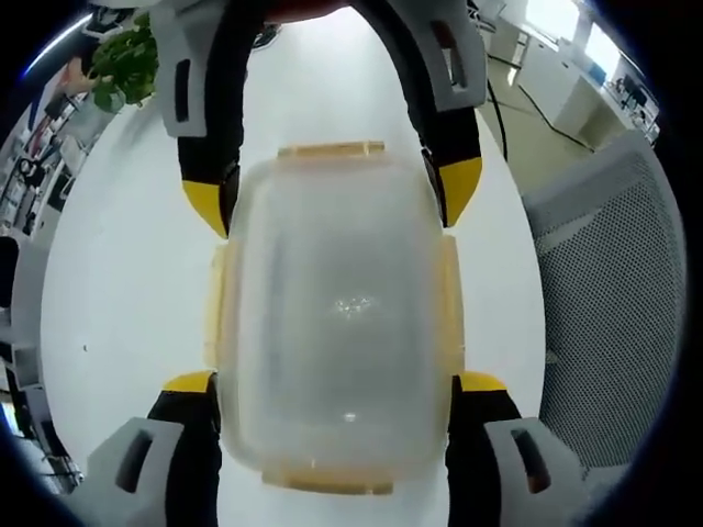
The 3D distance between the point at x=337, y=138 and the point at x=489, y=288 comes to 20 cm.
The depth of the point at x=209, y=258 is 19 cm.
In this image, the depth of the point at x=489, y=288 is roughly 16 cm.
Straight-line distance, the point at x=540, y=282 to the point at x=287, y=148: 28 cm.
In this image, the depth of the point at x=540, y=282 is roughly 16 cm.
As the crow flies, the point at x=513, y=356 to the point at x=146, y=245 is 39 cm.
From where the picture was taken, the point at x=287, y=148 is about 21 cm away.
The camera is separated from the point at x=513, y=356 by 14 cm.
